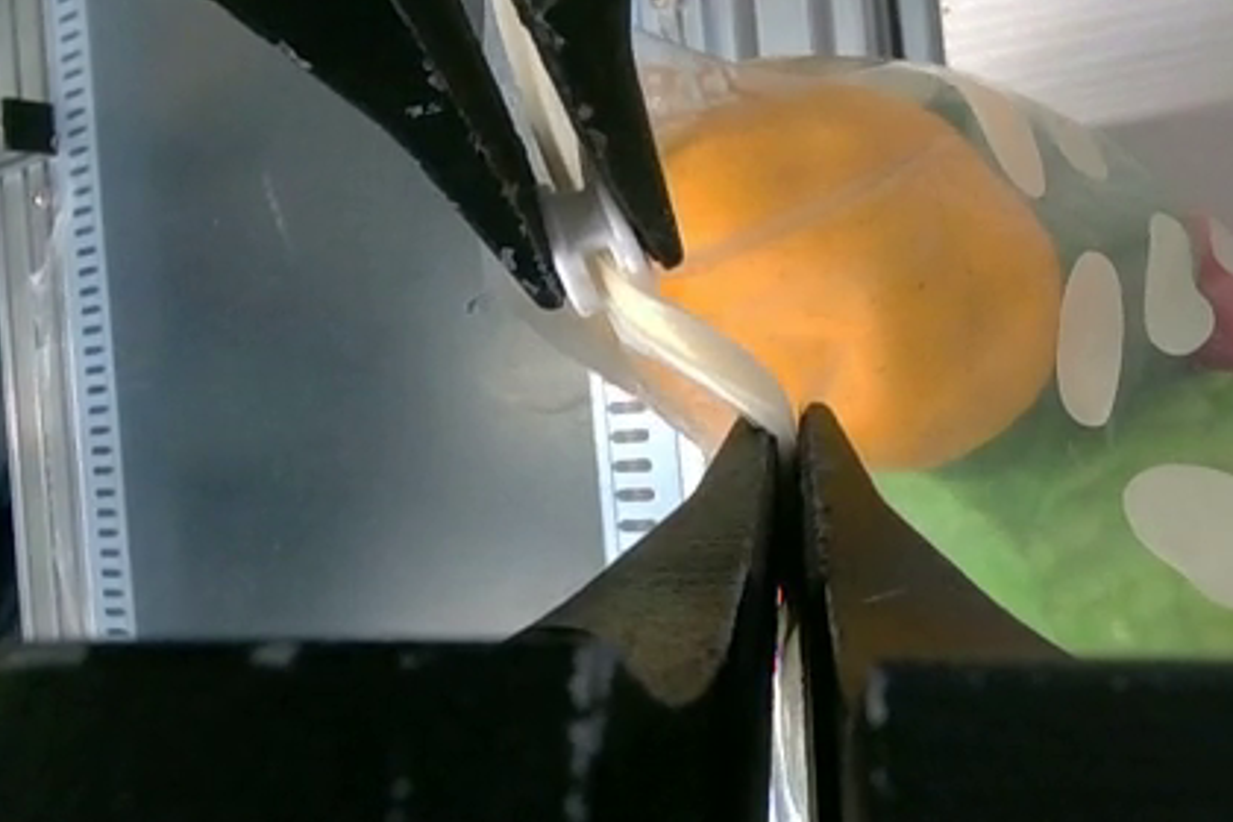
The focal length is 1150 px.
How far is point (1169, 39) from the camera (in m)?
0.33
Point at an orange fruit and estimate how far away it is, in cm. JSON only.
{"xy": [879, 268], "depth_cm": 18.5}
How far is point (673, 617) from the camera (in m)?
0.08
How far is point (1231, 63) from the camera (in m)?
0.32
